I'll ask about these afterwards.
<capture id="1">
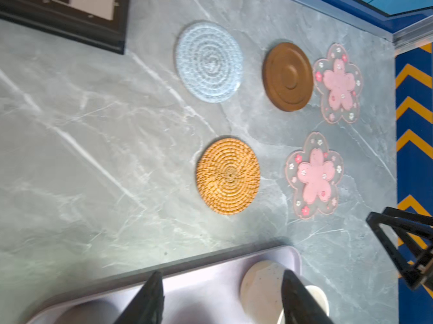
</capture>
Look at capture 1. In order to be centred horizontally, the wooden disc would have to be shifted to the left.
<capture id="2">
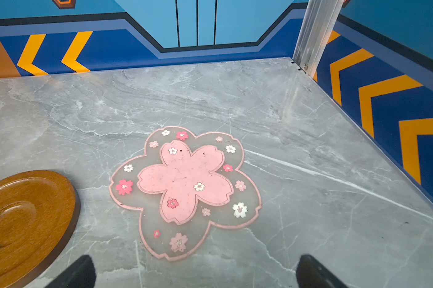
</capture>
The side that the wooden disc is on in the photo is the left.
